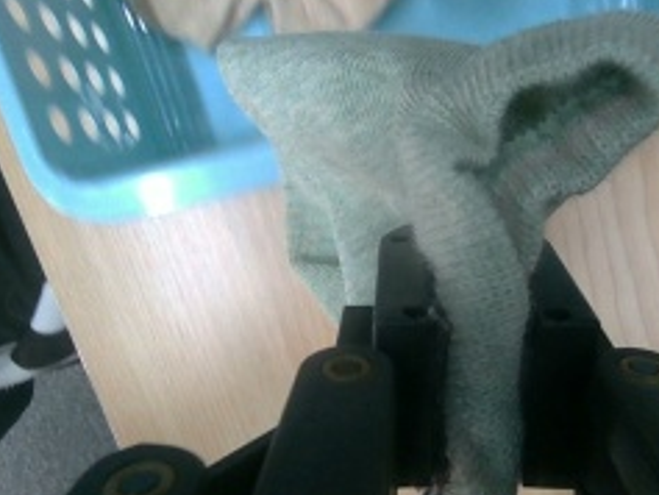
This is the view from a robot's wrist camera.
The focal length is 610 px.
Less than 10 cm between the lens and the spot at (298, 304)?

No

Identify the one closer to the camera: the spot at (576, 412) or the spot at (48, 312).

spot at (576, 412)

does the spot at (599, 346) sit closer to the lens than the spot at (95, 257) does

Yes

